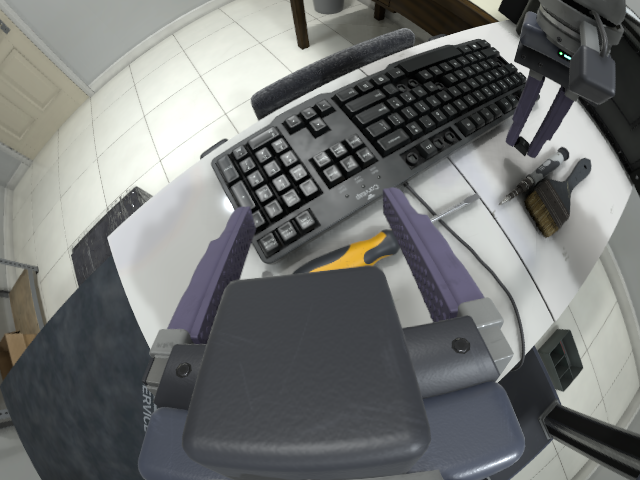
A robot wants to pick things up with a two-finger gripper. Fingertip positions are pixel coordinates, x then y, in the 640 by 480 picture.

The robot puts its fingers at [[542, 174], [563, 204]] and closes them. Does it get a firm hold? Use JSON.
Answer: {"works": false, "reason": "too_narrow"}

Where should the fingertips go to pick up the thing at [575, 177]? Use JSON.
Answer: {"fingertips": [[536, 156], [573, 209]]}

